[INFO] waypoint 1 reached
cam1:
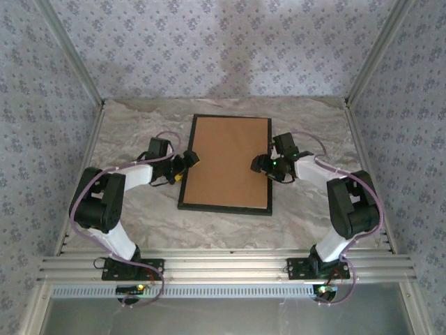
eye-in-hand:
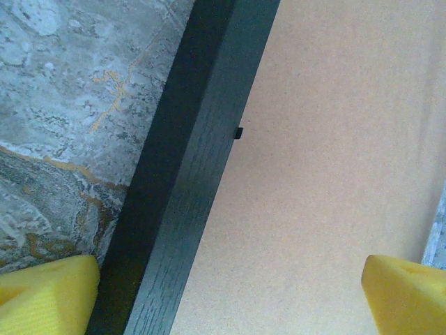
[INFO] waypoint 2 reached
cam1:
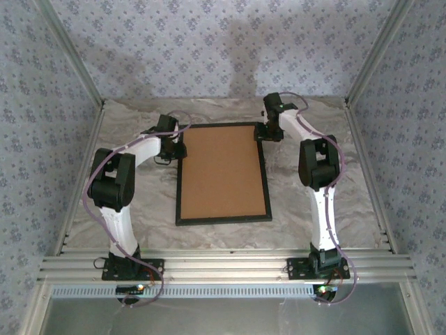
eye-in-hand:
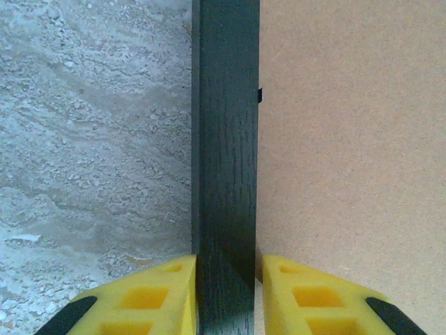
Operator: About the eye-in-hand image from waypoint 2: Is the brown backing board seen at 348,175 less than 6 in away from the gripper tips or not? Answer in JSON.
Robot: {"value": true}
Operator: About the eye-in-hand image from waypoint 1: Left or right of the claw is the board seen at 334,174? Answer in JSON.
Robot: {"value": "right"}
